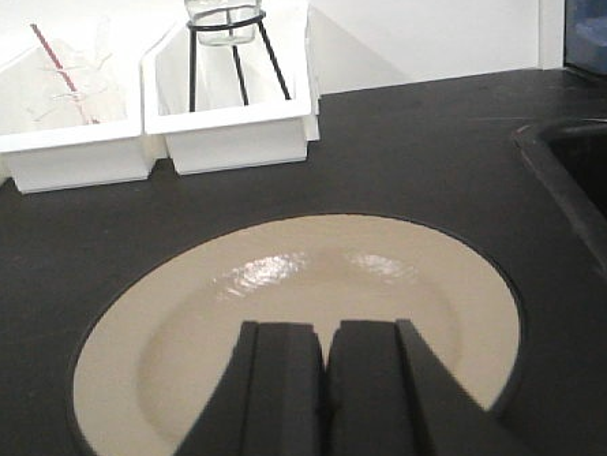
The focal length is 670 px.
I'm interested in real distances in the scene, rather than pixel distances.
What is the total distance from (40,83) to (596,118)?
569 millimetres

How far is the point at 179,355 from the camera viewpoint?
1.187 feet

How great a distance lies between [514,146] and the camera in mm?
613

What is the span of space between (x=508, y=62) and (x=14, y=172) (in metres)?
0.565

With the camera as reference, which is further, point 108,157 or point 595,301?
point 108,157

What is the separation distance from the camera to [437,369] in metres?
0.098

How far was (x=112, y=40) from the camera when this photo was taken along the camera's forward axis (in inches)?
31.81

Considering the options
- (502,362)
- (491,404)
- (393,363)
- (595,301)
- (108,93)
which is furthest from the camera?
(108,93)

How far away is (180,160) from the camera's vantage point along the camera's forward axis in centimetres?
65.6

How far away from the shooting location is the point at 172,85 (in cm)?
67.9

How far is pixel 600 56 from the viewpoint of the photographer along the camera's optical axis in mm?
702

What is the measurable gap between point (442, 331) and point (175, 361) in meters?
0.138

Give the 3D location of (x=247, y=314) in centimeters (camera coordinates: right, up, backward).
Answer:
(-3.2, -4.9, -38.9)

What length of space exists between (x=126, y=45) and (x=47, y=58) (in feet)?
0.315

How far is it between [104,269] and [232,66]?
330mm

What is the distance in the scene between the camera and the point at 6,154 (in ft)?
2.100

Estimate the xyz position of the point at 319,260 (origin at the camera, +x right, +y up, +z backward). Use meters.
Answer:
(0.010, -0.020, -0.412)

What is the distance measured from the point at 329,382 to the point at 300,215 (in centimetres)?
45.6

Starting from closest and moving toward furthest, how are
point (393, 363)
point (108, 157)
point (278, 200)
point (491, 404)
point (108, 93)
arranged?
point (393, 363)
point (491, 404)
point (278, 200)
point (108, 157)
point (108, 93)

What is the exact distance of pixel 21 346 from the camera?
45.2cm

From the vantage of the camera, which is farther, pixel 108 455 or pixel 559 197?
pixel 559 197

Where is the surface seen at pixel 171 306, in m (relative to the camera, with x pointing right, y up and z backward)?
(-0.074, -0.044, -0.386)

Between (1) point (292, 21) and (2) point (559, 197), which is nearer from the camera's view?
(2) point (559, 197)
